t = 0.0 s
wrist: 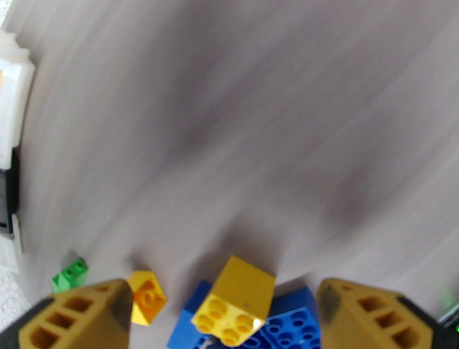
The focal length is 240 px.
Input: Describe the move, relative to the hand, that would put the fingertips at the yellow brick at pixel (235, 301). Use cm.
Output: The three-part move needed to put the fingertips on the yellow brick at pixel (235, 301) is 0.2 centimeters right, 1.7 centimeters down and 0.8 centimeters forward.
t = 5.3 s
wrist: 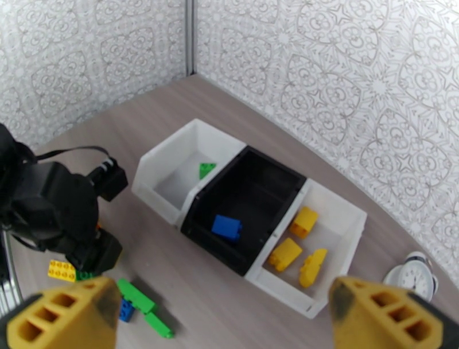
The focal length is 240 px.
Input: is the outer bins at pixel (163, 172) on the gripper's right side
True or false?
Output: false
